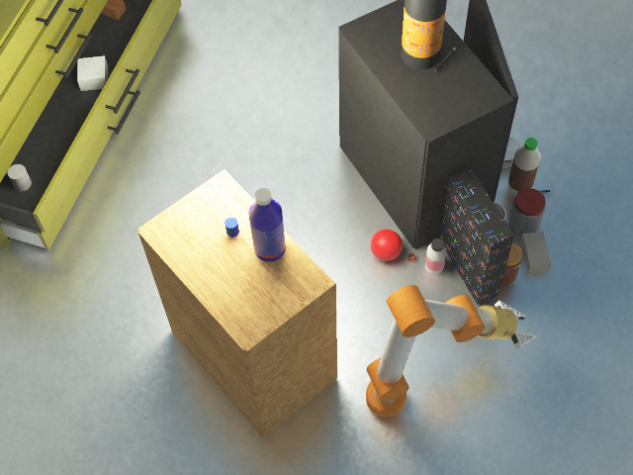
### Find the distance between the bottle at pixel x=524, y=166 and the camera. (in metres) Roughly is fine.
2.5

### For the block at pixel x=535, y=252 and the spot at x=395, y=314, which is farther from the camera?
block at pixel x=535, y=252

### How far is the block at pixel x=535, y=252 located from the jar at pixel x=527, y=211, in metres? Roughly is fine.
0.1

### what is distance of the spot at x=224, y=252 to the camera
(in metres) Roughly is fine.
2.0

